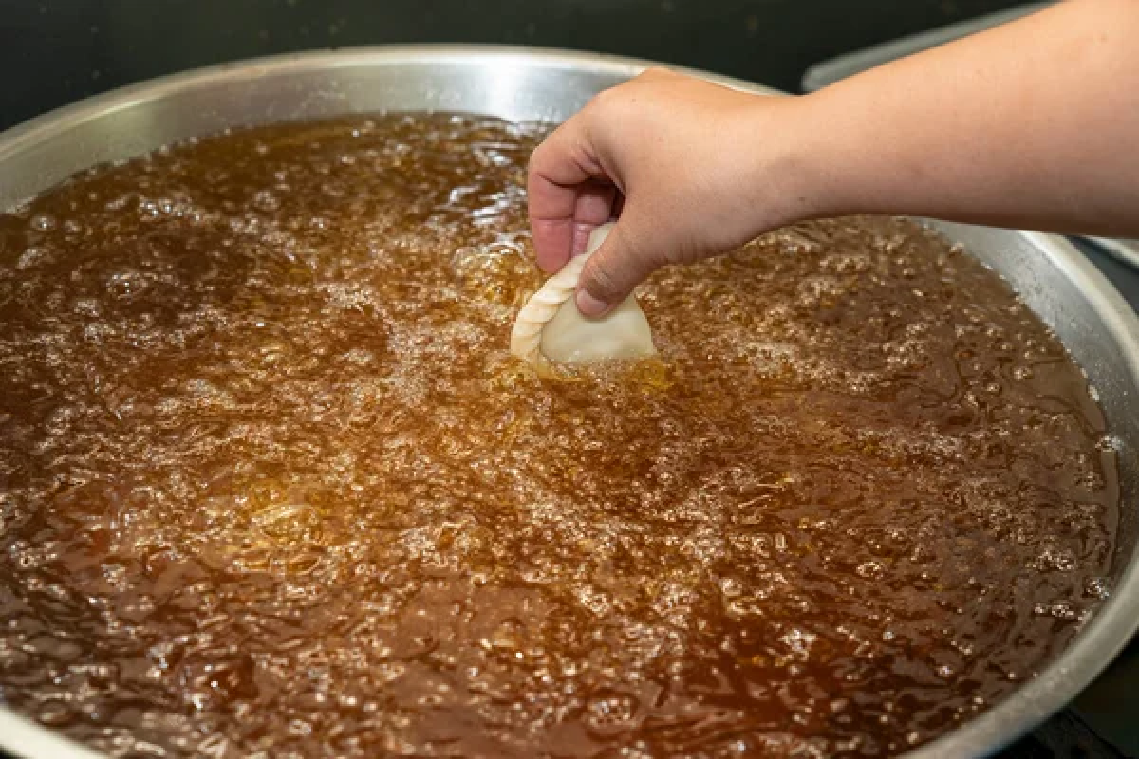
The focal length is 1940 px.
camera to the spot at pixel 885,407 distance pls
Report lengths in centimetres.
approximately 90.5 centimetres
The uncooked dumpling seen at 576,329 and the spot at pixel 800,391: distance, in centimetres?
approximately 11.0 centimetres
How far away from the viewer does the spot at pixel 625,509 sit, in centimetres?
approximately 83.5 centimetres
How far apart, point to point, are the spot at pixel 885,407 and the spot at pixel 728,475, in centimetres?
approximately 9.6 centimetres
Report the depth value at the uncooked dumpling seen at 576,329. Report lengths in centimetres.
approximately 90.2 centimetres
